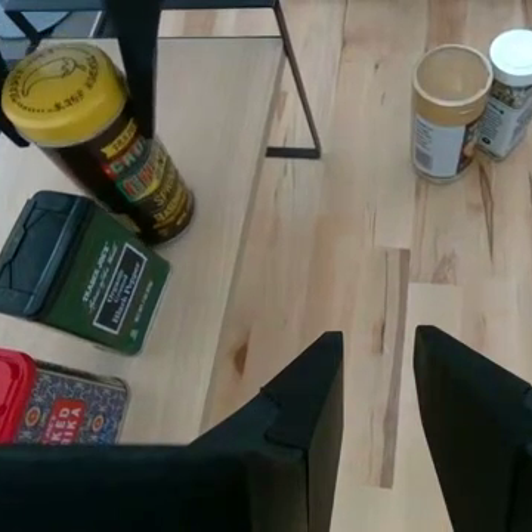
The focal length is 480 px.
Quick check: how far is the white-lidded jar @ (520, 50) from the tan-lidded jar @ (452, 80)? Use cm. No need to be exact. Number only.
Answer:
6
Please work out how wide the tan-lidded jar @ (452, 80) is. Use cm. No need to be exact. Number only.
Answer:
5
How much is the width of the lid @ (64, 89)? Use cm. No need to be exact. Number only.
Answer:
5
